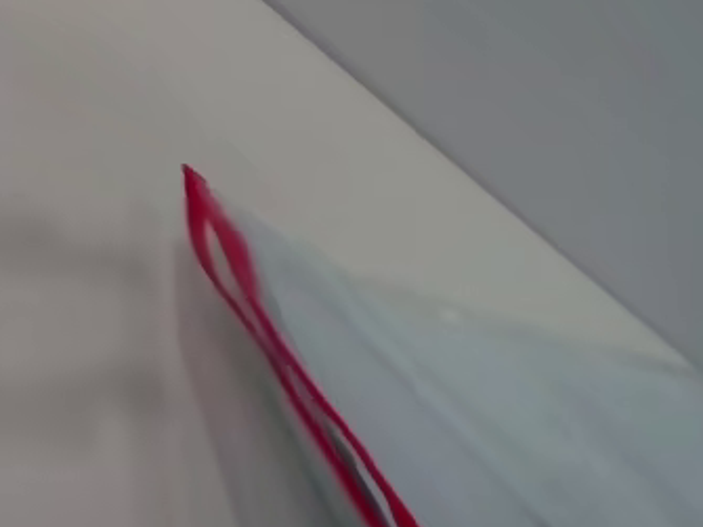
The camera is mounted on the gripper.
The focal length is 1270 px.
[request] Let me check the distance from the zipper seen at (334, 446) to the spot at pixel (26, 95). Use cm.
[reply] 16.7 centimeters
[request] Distance of the zipper seen at (334, 446) from camera < 20 centimeters? Return a boolean.
[reply] False
[request] is the spot at pixel (315, 244) further away than 21 centimeters from cam
Return a boolean.
[reply] True
[request] Estimate depth: the spot at pixel (515, 305). Use cm.
[reply] 46.1 centimeters
[request] What's the depth of the spot at pixel (26, 95) in this frame? Use cm.
[reply] 43.1 centimeters
[request] Estimate the distance between the camera and the spot at pixel (544, 28). Use cm.
[reply] 48.7 centimeters
[request] please estimate depth for the spot at pixel (326, 55)
Use cm.
[reply] 55.0 centimeters
